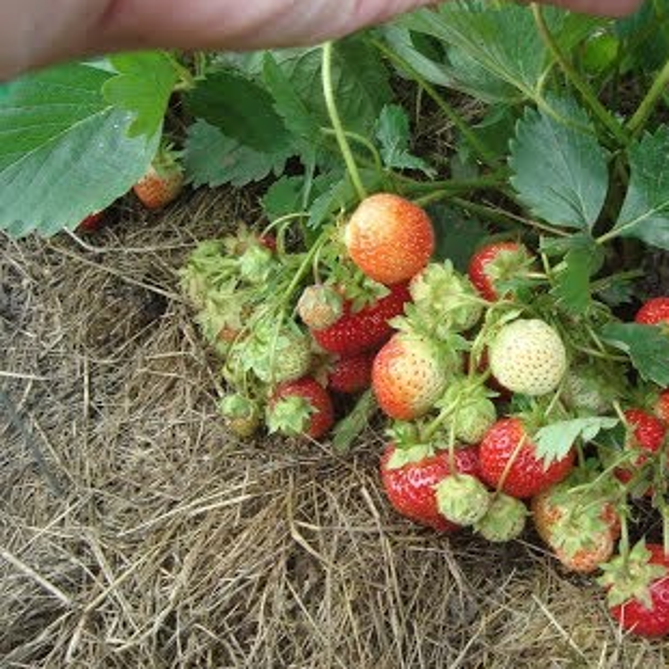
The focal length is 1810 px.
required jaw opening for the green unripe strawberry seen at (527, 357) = 2.6 cm
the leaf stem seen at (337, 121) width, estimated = 0.3 cm
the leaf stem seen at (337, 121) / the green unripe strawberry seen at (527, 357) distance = 10.9 cm
